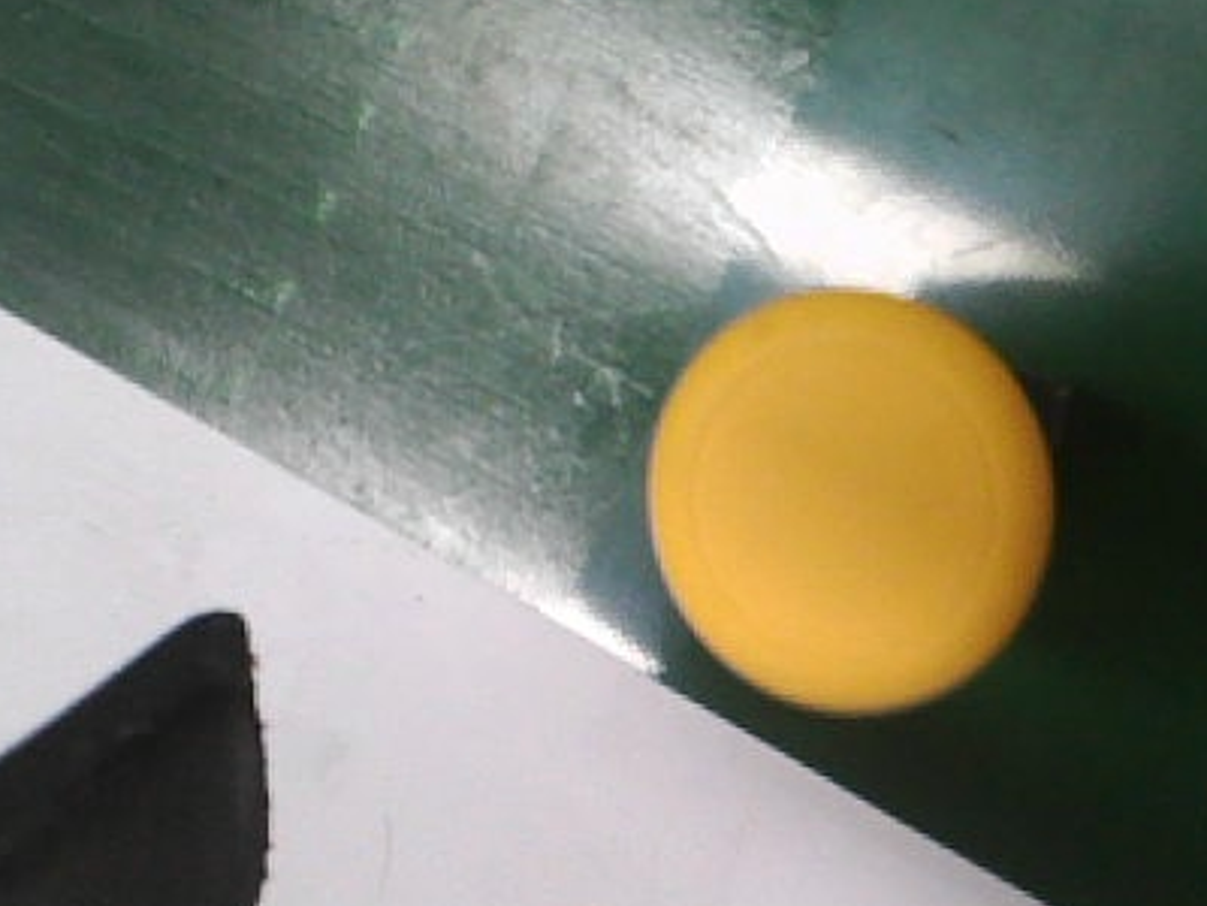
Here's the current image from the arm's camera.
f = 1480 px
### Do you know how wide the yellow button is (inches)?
1.5 inches

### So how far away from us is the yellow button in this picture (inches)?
5.3 inches

